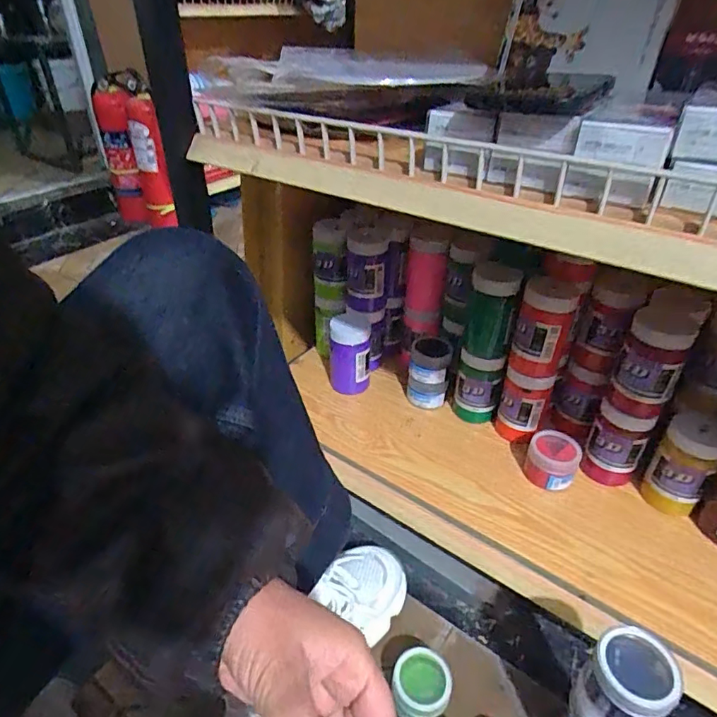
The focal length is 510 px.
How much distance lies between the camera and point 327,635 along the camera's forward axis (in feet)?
0.885

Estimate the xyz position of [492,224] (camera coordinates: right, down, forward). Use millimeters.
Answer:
(100, -100, 384)

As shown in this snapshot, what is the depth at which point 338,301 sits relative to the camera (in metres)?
0.827

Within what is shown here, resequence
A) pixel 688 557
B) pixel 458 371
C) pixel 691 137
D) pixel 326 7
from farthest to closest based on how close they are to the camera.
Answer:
pixel 326 7 > pixel 458 371 > pixel 688 557 > pixel 691 137

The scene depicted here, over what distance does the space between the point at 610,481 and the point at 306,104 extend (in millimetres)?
563

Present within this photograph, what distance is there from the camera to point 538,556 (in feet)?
1.891

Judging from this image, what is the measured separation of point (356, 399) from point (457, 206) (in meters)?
0.434

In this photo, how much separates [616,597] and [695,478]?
0.532 feet

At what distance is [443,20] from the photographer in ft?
1.699

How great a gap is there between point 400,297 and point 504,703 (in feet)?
1.771

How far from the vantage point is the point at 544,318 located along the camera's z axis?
61.5 cm

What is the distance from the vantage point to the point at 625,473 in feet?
2.073

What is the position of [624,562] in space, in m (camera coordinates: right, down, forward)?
(0.290, 0.223, 0.566)

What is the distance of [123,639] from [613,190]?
38.9 cm

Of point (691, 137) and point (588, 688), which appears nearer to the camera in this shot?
point (691, 137)

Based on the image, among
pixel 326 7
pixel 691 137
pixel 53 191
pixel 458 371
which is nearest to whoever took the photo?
pixel 691 137

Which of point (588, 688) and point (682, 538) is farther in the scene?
point (682, 538)

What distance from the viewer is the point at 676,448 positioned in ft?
1.932

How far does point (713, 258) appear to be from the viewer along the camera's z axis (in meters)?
0.311

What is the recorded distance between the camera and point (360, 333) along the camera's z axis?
752 mm

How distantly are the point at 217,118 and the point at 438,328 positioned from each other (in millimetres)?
420

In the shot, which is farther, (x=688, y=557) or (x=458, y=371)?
(x=458, y=371)

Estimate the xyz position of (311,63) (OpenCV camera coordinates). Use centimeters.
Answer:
(-5.3, -33.7, 58.1)
